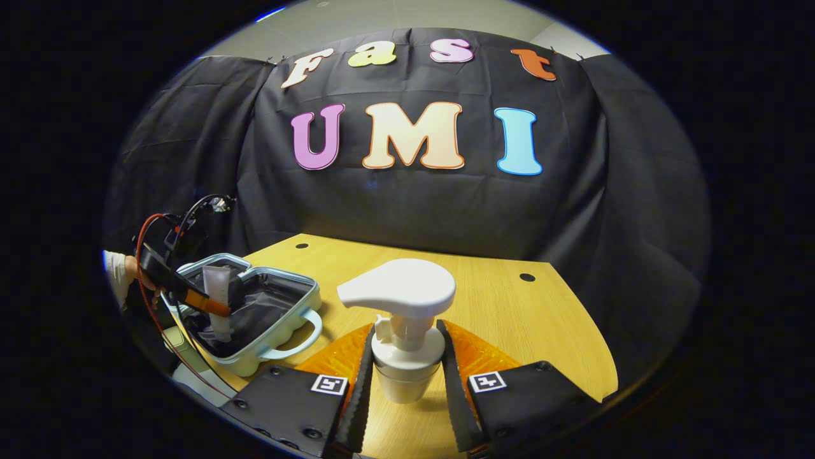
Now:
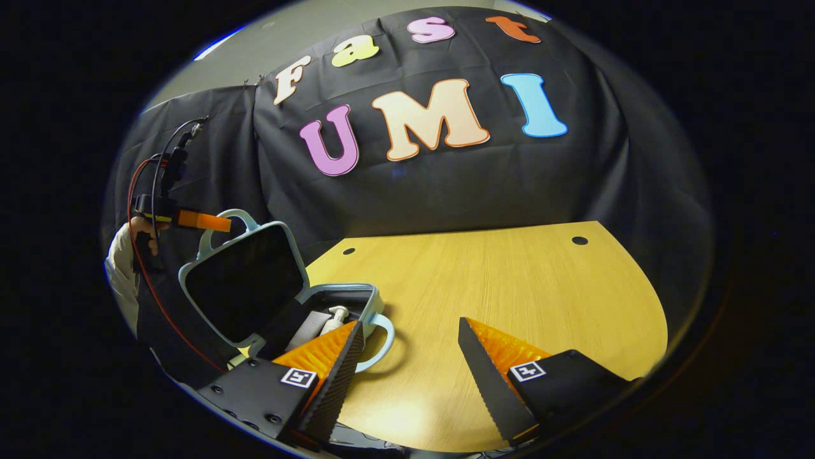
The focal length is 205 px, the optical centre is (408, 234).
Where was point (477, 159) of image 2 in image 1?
[446, 183]
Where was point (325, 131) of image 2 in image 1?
[314, 124]
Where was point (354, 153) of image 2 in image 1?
[333, 152]
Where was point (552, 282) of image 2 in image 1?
[491, 309]
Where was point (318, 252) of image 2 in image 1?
[271, 241]
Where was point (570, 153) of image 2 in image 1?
[537, 194]
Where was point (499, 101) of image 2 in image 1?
[484, 132]
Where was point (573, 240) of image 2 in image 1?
[521, 275]
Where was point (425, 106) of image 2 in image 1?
[413, 122]
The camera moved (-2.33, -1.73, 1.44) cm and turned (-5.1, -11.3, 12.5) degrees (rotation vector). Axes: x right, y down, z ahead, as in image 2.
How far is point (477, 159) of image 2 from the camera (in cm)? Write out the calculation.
Same point in image 1: (446, 183)
Lens distortion: too large to triangulate
Estimated depth ≈ 65.4 cm
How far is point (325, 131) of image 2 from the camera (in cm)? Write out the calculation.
Same point in image 1: (314, 124)
Lens distortion: too large to triangulate
Estimated depth ≈ 76.1 cm
